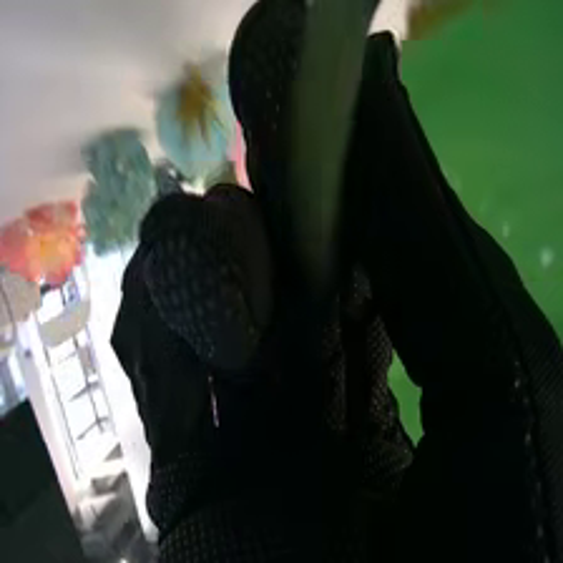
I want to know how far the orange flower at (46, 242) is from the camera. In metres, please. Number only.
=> 0.178
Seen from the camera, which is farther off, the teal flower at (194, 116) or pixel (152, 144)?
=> pixel (152, 144)
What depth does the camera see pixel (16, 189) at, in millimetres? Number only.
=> 143
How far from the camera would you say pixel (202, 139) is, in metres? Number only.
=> 0.138
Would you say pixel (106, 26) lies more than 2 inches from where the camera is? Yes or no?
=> yes
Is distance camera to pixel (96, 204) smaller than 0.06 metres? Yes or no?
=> no
